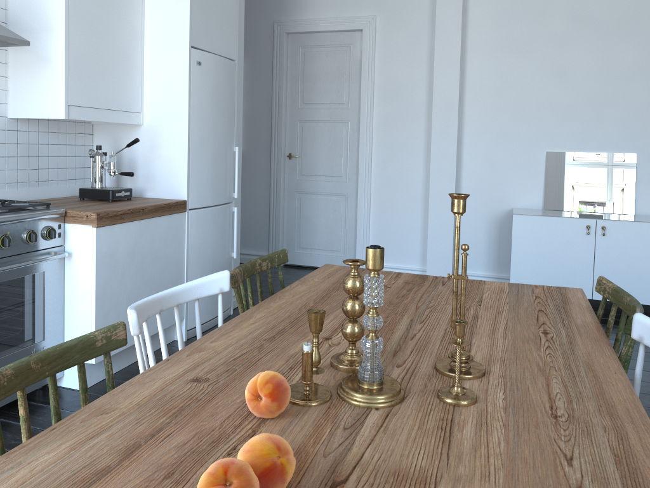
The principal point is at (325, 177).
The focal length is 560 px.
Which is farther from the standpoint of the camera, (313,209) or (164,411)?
(313,209)

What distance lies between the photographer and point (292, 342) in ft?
4.74

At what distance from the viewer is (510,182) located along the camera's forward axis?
495 cm

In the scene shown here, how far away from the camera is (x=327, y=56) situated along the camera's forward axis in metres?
5.50

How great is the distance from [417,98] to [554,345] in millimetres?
3905

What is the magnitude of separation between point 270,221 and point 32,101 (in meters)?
3.04

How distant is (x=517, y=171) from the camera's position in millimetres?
4932

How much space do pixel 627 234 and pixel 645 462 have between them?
12.1ft

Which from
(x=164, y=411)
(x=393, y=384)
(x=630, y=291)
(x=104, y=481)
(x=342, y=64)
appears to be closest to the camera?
(x=104, y=481)

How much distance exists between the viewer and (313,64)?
5.55 metres

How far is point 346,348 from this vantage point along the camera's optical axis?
131 centimetres

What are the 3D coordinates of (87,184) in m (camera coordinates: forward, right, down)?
(3.57, -1.51, 0.05)

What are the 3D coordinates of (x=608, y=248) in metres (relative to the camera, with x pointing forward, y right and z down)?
(4.22, 2.14, 0.54)

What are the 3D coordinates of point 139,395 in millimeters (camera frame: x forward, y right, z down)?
(1109, -368, 433)

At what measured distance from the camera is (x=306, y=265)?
5.88m

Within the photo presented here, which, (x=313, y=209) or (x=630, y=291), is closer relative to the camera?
(x=630, y=291)

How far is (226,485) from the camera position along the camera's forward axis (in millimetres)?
723

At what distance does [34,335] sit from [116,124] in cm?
142

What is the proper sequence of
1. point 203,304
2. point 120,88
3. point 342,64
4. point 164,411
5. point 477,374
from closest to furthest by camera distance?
point 164,411 → point 477,374 → point 120,88 → point 203,304 → point 342,64

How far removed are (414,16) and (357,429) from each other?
15.2ft

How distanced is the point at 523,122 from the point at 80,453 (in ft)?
15.2

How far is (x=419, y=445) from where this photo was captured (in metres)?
0.96
